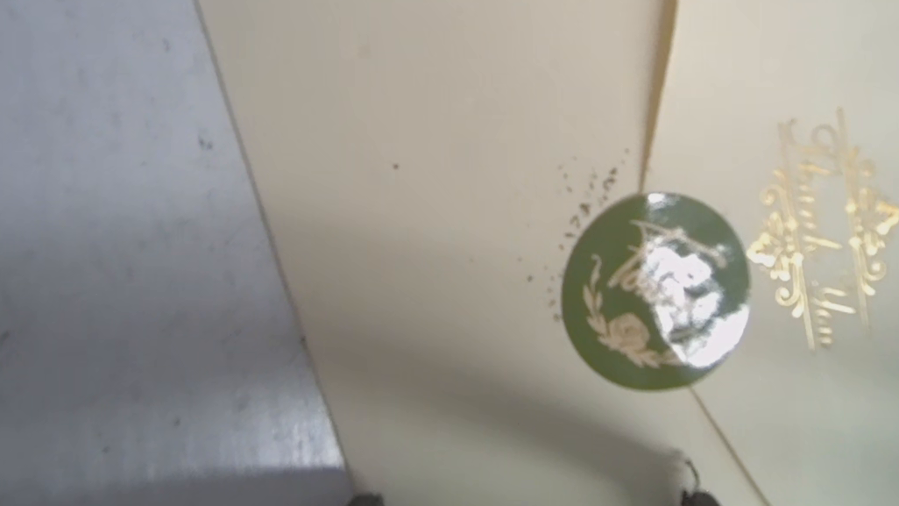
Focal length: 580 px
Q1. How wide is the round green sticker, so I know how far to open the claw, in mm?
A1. 29

